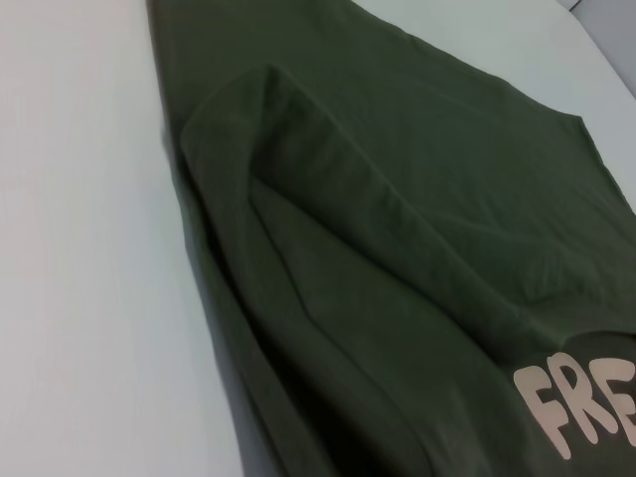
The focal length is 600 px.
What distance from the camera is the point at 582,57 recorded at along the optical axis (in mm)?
942

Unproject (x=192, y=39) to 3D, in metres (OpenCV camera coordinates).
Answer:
(-0.061, -0.105, 0.315)

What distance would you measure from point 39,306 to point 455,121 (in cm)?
36.3

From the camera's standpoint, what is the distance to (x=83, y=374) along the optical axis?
0.595 ft

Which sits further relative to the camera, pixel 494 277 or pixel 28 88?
pixel 494 277

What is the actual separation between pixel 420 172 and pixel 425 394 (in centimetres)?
17.0

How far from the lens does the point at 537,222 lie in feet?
1.478

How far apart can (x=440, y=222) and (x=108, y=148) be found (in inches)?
8.00

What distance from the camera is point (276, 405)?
0.212m

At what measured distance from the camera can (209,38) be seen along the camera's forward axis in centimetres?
32.1

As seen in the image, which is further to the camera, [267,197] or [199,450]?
[267,197]

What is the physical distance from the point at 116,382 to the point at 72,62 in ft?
0.473

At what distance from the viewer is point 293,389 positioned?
0.223m

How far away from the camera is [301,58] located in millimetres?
380

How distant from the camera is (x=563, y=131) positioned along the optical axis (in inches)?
25.00

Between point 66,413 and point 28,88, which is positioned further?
point 28,88

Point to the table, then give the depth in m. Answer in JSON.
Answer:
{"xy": [80, 249], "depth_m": 0.205}

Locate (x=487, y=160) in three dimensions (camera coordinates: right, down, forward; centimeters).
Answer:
(13.4, -6.3, 46.4)
